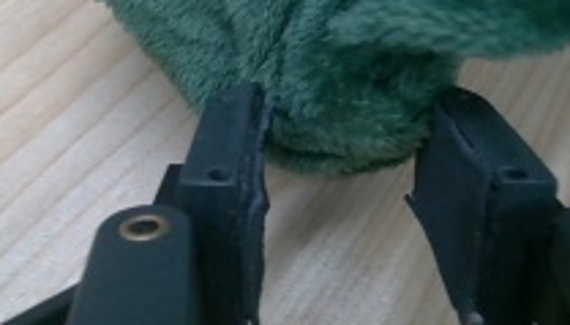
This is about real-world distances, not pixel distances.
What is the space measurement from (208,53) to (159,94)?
50mm

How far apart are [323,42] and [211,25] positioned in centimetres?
2.0

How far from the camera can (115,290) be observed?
0.062 meters

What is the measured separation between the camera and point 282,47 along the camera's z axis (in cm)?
9.5

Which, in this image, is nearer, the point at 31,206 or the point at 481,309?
the point at 481,309

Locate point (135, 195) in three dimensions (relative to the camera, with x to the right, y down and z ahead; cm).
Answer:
(-3.5, 0.7, 14.0)

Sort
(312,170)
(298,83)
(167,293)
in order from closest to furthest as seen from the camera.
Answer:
(167,293) < (298,83) < (312,170)

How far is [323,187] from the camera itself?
0.462 feet

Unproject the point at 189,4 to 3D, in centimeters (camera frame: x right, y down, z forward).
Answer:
(-1.6, -2.6, 9.7)

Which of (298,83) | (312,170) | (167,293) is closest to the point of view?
(167,293)

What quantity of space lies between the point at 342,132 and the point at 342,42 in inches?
0.60

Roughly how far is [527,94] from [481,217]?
84 mm

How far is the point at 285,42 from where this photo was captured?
3.73 inches

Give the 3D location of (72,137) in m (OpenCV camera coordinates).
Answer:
(-0.052, -0.006, 0.145)

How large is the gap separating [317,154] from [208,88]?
2.3 cm

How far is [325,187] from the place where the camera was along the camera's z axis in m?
0.141

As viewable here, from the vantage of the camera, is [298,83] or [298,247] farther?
[298,247]

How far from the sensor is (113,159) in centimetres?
14.3

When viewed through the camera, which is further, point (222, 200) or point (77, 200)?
point (77, 200)

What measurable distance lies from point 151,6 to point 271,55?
2.3cm

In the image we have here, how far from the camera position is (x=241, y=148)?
81 millimetres

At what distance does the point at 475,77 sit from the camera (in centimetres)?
15.0

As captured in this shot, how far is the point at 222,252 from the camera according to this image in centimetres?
7.6
